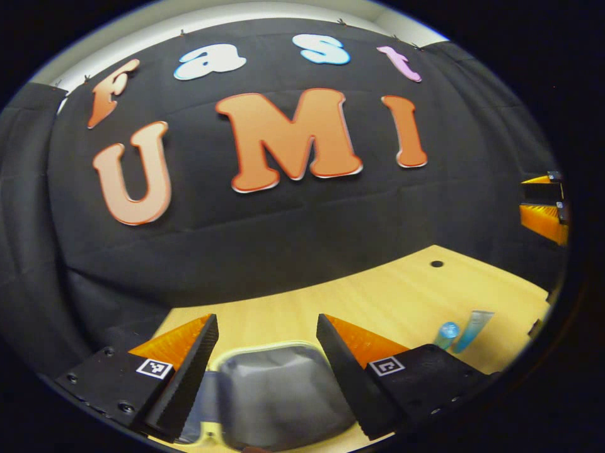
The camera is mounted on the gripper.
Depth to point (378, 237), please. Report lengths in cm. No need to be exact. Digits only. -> 74
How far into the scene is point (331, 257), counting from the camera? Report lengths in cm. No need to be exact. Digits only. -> 71
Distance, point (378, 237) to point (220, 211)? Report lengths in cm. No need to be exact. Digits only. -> 58
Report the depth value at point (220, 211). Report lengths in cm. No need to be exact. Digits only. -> 55
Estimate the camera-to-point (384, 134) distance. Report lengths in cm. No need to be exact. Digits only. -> 62
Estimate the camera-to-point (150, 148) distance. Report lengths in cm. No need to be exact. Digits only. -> 43
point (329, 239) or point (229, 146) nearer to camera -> point (229, 146)
